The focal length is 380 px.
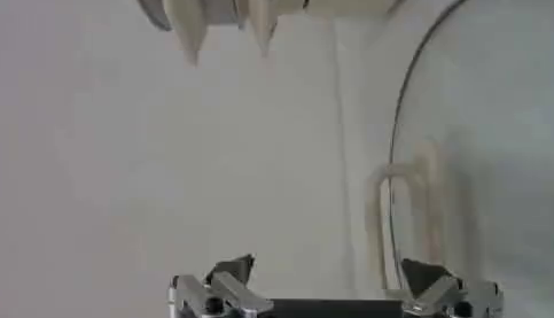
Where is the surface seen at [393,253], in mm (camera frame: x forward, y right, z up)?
(381, 122, -98)

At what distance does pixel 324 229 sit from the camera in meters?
0.596

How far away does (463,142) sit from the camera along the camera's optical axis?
0.242 m

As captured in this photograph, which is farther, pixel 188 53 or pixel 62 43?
pixel 62 43

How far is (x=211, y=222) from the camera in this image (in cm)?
58.7

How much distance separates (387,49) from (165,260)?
0.432 m

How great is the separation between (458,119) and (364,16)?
165 millimetres

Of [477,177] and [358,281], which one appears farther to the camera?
[358,281]

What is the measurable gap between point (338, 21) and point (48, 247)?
1.770ft

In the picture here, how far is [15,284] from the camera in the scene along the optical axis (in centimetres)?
56.8

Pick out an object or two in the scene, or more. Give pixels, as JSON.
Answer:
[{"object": "handle", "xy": [411, 217]}]

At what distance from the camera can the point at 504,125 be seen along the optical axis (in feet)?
0.655

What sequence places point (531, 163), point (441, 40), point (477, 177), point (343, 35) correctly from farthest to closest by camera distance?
point (343, 35)
point (441, 40)
point (477, 177)
point (531, 163)

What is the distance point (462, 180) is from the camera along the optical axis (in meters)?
0.245

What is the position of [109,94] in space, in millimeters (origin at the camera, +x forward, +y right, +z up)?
(587, -247, 95)

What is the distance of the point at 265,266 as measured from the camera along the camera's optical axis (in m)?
0.588

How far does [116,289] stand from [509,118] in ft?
1.859

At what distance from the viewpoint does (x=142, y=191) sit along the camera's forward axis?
1.912 ft
